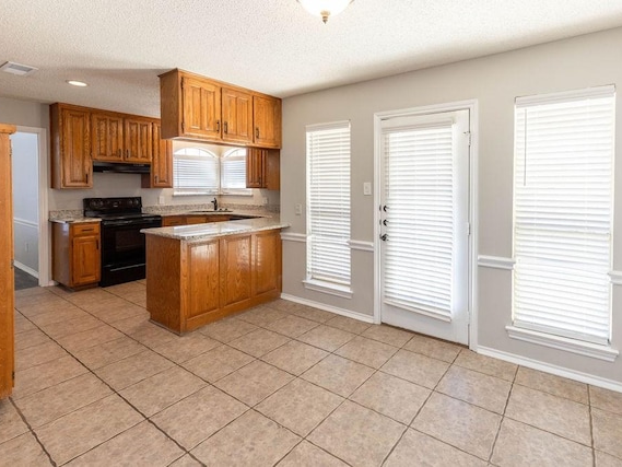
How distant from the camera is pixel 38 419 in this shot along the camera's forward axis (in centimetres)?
225

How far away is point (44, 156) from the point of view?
511cm

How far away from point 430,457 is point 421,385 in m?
0.72

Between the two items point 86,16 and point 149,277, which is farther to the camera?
point 149,277

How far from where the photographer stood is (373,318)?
3.80 metres

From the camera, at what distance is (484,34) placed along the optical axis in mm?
2590

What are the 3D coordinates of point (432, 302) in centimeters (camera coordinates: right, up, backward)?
(109, -62, -336)

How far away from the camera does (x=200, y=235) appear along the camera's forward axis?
359cm

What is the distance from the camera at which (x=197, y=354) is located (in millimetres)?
3106

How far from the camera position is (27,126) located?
4.93 meters

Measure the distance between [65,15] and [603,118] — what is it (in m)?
3.58

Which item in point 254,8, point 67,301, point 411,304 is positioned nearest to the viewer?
point 254,8

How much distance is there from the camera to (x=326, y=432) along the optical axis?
6.92ft

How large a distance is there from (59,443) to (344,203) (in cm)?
294

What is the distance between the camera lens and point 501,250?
9.69 ft

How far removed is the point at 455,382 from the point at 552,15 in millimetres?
2465

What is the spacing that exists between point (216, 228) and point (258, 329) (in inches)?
47.6

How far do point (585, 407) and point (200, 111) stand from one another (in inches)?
150

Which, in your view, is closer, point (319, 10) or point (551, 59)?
point (319, 10)

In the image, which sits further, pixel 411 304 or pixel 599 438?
pixel 411 304

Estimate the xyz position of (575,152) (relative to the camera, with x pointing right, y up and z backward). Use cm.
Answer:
(184, 56, -258)

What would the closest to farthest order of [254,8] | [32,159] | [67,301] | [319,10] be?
[319,10]
[254,8]
[67,301]
[32,159]

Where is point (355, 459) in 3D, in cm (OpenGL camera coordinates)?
(23, -114, -189)
